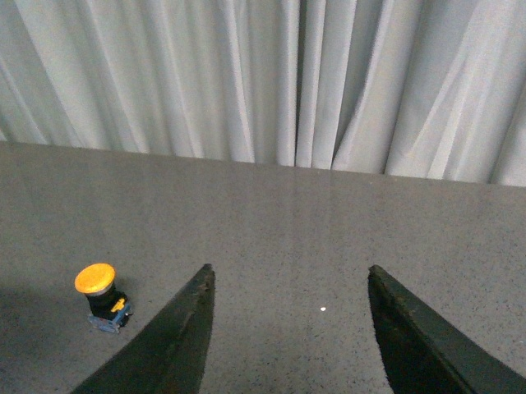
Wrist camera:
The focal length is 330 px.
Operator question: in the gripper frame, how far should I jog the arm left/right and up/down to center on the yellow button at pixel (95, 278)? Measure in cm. The gripper should go 17.2 cm to the left and 15.5 cm down.
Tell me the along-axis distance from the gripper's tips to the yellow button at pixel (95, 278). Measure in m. I'd say 0.160 m.
